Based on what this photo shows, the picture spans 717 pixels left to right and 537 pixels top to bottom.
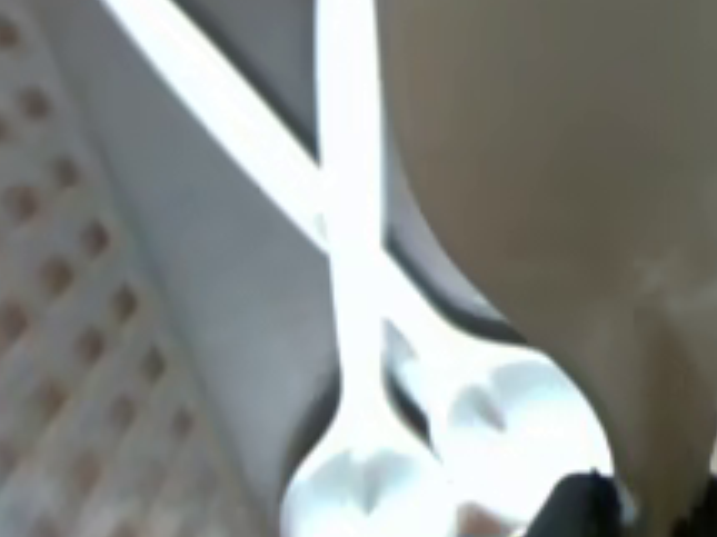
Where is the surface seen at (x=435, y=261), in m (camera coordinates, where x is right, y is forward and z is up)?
(0.017, 0.234, 0.001)

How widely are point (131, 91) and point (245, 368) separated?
6.2 cm

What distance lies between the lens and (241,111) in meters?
0.226

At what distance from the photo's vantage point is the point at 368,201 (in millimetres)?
231

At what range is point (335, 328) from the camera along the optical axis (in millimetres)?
241

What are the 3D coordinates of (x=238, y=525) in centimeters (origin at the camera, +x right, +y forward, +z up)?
(-2.2, 24.0, -5.2)

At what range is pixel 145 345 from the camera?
0.731ft

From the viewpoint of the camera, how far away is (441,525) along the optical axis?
248mm

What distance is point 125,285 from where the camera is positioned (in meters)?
0.222

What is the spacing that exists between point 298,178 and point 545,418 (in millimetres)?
75

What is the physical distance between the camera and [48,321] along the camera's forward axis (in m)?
0.190

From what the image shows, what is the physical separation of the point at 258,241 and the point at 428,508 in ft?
0.227

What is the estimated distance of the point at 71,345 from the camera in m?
0.195

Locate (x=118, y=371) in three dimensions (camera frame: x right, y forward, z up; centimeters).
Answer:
(-4.0, 20.8, -1.7)

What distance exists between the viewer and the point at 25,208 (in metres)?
0.194

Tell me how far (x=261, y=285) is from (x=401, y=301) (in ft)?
0.095
